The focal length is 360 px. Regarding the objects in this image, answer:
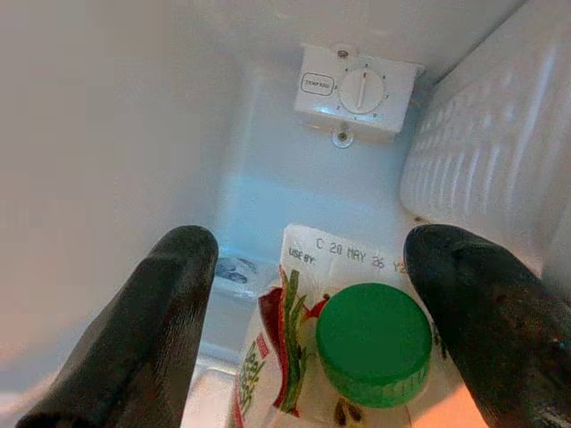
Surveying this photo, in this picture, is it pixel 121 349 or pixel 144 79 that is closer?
pixel 121 349

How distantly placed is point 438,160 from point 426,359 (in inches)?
5.65

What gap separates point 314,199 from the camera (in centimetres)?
29.0

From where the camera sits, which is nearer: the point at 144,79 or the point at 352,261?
the point at 352,261

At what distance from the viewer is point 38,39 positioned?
12.5cm

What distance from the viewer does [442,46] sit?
20.7cm

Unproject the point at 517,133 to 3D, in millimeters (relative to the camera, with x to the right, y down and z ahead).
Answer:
(72, -24, 110)

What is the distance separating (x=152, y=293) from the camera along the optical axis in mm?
67

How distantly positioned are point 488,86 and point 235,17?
156mm

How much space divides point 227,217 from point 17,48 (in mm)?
200

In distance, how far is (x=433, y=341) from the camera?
0.087 m

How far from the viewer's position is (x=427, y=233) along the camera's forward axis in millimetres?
93

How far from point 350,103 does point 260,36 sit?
0.256ft

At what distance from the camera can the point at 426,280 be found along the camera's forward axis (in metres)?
0.090

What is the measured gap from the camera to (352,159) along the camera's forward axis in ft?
0.922

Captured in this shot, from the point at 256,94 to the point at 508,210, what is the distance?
0.757 feet

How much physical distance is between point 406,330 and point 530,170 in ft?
0.189

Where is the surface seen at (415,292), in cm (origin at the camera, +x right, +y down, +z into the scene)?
(3.6, 2.3, 9.8)

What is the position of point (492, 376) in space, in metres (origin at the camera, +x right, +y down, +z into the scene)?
(0.040, 0.033, 0.069)

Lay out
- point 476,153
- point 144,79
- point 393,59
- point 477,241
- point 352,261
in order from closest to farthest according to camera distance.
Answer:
point 477,241 → point 352,261 → point 476,153 → point 144,79 → point 393,59

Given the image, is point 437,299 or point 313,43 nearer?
point 437,299

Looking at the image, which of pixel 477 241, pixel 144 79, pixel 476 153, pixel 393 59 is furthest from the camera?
pixel 393 59

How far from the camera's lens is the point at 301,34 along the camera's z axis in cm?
23.2
